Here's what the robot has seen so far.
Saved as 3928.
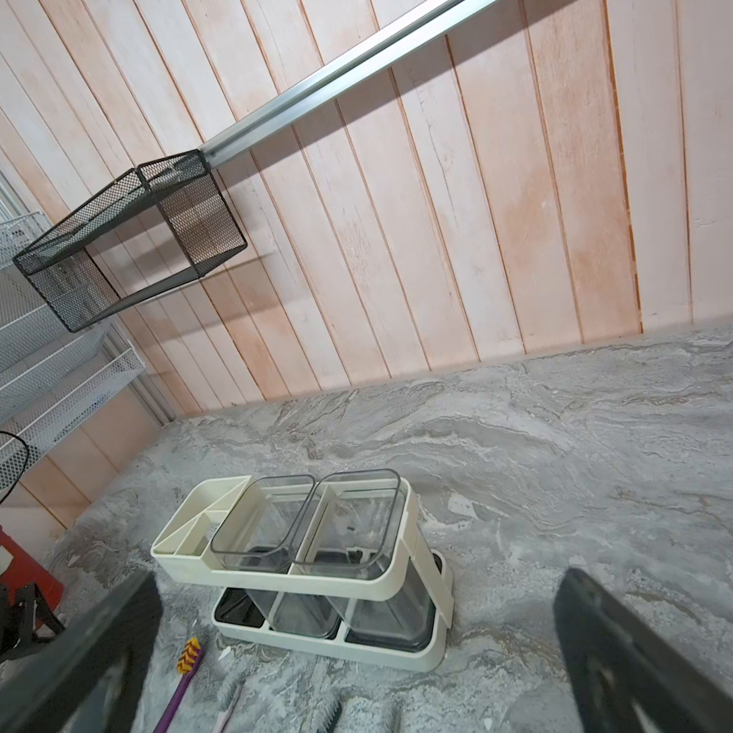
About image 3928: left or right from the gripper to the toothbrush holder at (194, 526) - Left
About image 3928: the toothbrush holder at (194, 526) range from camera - 14.6 inches
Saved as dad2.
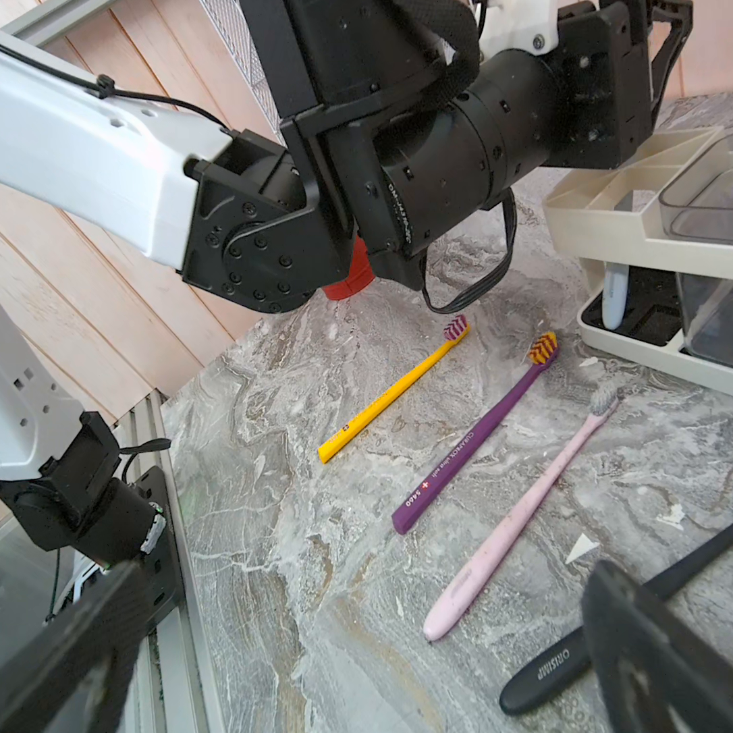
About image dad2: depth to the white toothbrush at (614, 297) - 12.6 inches
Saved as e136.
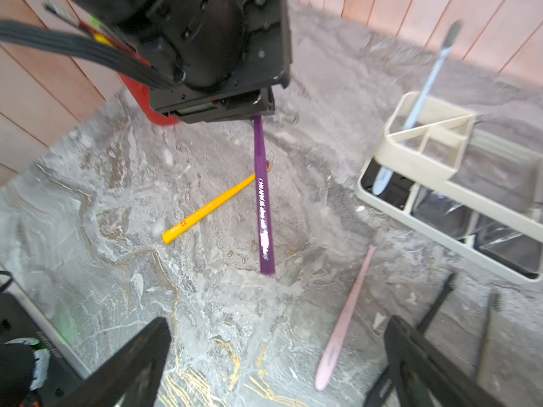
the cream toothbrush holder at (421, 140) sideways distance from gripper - Right: 5.9 inches
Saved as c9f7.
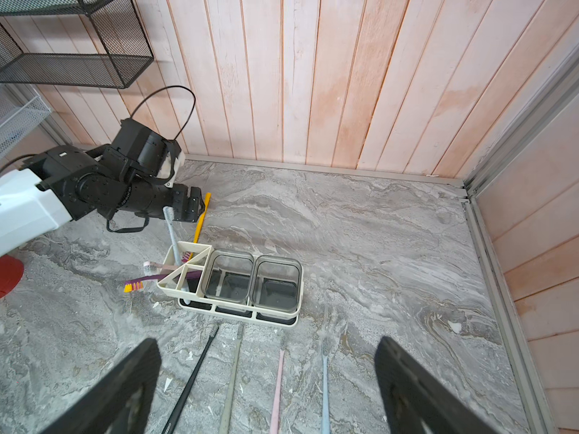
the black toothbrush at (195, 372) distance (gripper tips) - 15.7 inches
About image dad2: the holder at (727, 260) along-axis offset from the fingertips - 5.9 inches
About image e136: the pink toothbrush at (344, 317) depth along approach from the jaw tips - 4.6 inches
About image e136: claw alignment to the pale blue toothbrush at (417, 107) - Right: 5.8 inches, up: 2.5 inches
